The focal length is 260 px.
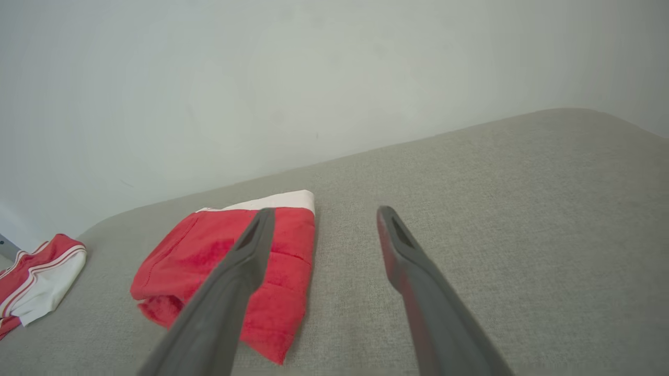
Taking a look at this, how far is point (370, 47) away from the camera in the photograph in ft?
1.571

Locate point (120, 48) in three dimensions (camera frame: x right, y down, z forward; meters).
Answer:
(-0.451, -0.332, 0.505)

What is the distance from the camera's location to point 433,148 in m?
0.383

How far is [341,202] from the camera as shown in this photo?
326 millimetres

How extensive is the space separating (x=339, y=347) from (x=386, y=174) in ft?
0.760

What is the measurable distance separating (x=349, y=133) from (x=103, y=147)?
64.9 cm

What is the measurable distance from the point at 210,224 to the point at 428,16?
0.501 m

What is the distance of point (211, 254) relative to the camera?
0.252 meters

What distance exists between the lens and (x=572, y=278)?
7.05 inches

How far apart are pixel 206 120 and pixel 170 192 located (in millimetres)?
270

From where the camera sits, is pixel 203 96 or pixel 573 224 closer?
pixel 573 224

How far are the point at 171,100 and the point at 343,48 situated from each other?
40.2 cm

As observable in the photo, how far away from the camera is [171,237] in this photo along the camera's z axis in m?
0.278

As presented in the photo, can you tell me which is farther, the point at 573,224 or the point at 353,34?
the point at 353,34

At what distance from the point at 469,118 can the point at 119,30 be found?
2.455ft

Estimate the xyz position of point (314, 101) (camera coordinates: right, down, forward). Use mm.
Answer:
(-45, -227, 545)

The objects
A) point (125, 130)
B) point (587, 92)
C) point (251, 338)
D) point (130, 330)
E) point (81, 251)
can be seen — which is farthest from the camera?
point (125, 130)

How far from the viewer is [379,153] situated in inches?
16.81

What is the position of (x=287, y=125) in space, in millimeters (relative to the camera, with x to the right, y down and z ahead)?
(-111, -187, 580)

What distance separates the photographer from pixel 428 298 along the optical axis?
68mm

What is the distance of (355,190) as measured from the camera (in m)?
0.342

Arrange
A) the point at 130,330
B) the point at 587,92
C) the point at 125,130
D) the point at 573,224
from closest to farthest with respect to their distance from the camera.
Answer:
the point at 573,224
the point at 130,330
the point at 587,92
the point at 125,130

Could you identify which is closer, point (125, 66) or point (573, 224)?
point (573, 224)
